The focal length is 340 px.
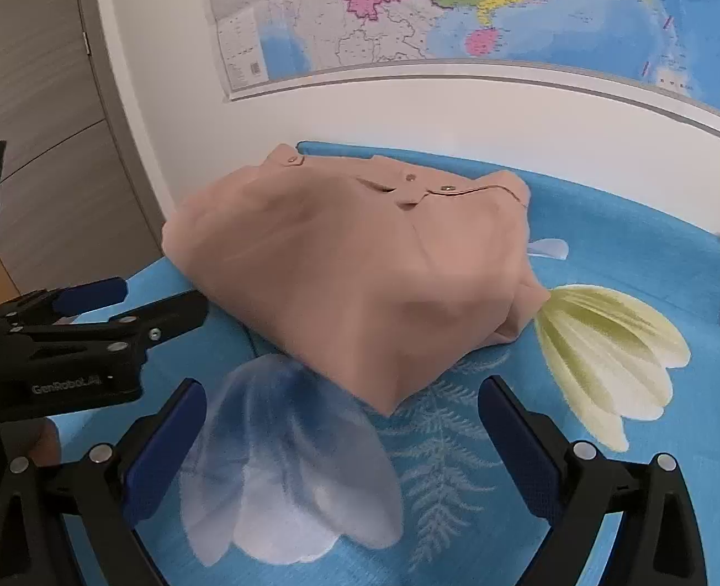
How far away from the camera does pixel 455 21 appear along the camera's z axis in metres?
0.248

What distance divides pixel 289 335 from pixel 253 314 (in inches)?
1.03

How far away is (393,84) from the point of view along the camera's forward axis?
1.123 feet

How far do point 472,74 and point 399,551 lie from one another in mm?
379

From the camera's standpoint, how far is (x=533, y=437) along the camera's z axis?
7.8 centimetres

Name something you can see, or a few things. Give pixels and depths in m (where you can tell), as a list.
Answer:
- blue cover [656, 440]
- snaps [413, 177]
- pale printed flower [615, 350]: 0.175 m

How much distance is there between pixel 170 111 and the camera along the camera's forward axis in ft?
2.393

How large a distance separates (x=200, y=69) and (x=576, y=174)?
700 mm

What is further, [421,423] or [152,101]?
[152,101]

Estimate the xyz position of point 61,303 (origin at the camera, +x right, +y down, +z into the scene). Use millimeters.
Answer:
(-135, 5, 111)

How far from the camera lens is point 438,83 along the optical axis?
1.014 ft

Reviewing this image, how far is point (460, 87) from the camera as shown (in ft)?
0.975

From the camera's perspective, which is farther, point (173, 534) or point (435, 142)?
point (435, 142)

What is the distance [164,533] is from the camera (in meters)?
0.120

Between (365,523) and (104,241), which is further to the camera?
(104,241)

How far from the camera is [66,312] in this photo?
0.375 feet

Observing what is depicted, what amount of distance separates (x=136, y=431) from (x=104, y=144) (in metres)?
1.285

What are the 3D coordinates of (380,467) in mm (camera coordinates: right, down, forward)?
(11, 84, 149)
